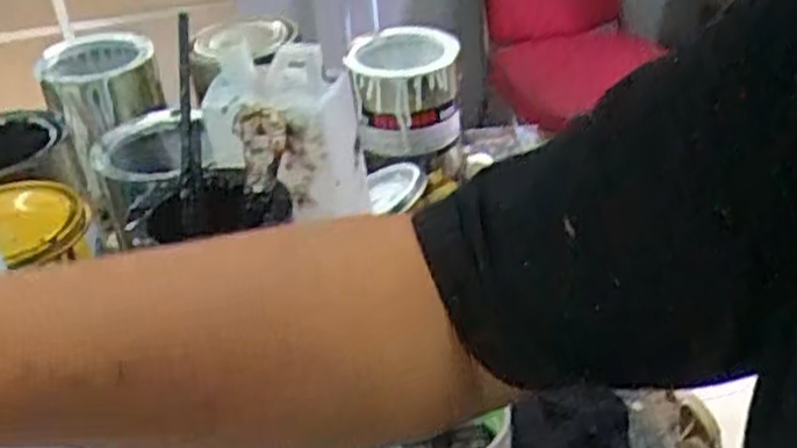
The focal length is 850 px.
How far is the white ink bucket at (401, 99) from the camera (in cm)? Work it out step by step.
Edges: (403, 25), (403, 157)
True span: about 12.4 cm
Apparent span = 157 - 25 = 132 px
Distance from the camera = focal length * true span / apparent span = 850 * 12.4 / 132 = 79.8 cm
